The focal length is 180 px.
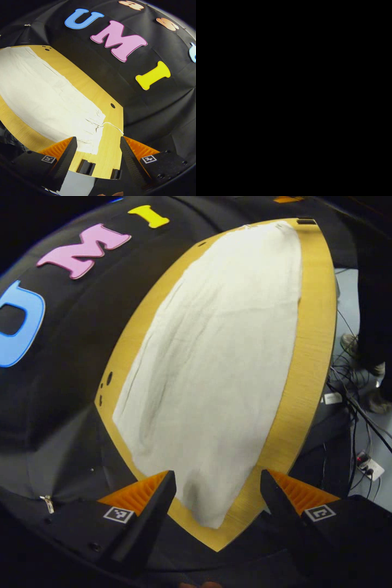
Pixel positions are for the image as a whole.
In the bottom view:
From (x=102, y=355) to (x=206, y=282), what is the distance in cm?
54.1

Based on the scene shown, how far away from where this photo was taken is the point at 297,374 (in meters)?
0.150

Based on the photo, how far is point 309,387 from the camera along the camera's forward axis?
0.138 m

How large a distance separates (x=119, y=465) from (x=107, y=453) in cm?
8.7

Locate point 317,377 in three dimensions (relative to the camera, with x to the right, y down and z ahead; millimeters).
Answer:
(113, -16, 134)

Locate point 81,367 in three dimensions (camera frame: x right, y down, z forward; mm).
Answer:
(-458, -112, 581)

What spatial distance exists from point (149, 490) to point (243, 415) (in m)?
0.127

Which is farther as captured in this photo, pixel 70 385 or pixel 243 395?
pixel 70 385

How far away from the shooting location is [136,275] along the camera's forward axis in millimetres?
559

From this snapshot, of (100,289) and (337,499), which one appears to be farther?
(100,289)

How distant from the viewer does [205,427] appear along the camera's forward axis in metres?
0.212

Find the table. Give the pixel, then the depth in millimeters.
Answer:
(305, 359), 147 millimeters

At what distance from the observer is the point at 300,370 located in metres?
0.148

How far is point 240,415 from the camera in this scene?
7.22 inches

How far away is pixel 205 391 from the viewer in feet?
0.742

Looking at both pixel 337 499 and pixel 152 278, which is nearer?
pixel 337 499

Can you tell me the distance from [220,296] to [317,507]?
326mm

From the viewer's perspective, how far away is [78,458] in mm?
530
